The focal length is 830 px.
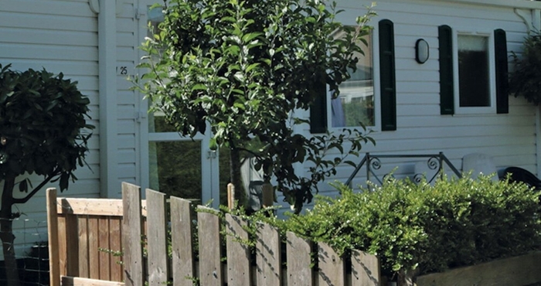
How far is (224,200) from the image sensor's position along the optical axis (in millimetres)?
9367

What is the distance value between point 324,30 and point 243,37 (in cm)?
63

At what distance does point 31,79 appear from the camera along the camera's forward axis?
7.20 m

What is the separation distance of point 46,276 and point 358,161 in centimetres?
481

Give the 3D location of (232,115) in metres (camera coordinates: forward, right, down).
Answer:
(5.46, -0.25, -0.18)

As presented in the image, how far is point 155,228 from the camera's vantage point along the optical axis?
17.8 ft

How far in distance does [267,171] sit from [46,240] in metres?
3.19

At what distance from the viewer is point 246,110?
540 centimetres

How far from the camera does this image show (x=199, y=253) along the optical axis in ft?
17.2

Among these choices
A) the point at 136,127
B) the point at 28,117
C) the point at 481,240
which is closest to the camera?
the point at 481,240

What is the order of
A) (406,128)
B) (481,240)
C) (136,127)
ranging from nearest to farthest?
(481,240) → (136,127) → (406,128)

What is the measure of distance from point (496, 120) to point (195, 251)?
7940 mm

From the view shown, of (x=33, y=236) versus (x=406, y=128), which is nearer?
(x=33, y=236)

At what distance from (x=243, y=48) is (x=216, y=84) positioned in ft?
1.00

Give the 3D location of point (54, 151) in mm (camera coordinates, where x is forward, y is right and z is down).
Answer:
(7109, -1858, 76)

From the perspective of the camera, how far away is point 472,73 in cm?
1205

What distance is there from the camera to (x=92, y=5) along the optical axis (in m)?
8.41

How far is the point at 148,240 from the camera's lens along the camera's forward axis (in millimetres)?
5508

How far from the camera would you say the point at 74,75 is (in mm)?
8328

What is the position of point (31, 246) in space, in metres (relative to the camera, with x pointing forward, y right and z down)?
(7.88, -2.28, 0.99)

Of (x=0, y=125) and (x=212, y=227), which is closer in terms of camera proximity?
(x=212, y=227)

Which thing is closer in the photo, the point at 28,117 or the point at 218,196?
the point at 28,117

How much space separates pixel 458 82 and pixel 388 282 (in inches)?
304
